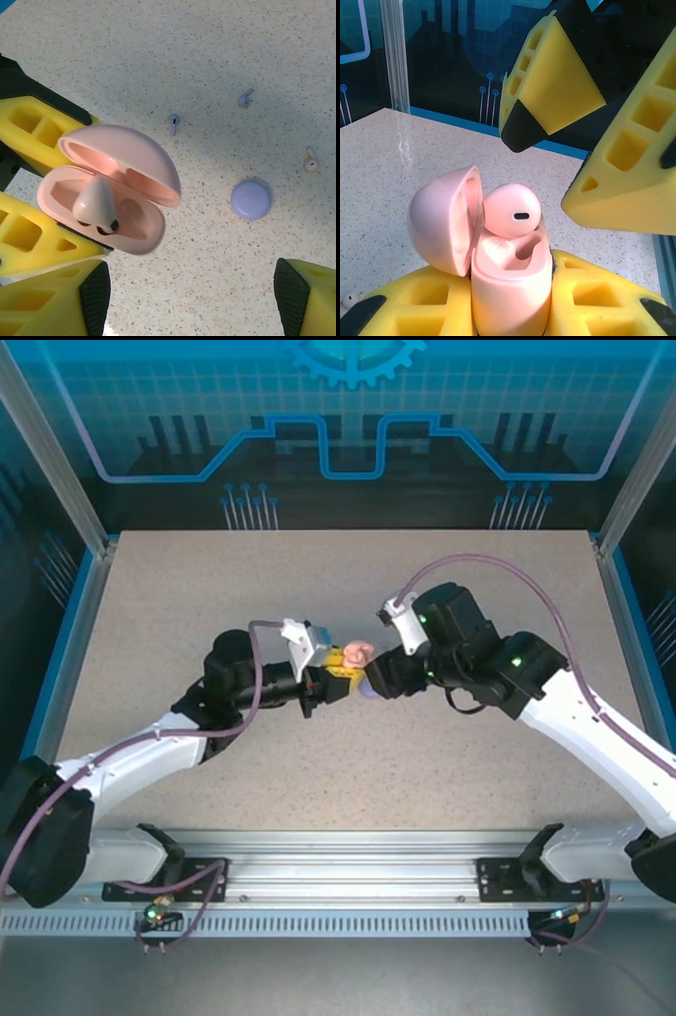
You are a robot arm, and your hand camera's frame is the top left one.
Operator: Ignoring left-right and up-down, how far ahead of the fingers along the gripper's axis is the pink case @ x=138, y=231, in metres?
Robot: 0.011 metres
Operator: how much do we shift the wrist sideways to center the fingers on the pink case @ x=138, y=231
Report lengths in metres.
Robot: Left: 0.019 metres
